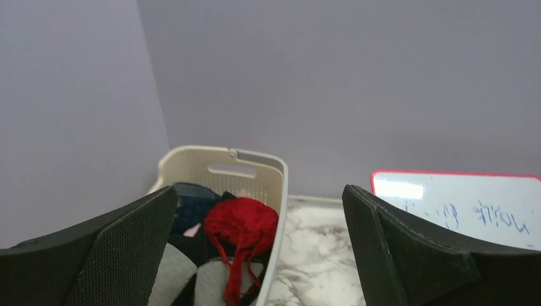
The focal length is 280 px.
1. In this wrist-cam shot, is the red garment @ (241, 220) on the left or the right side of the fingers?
left
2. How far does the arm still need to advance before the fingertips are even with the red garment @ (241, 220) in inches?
6.4
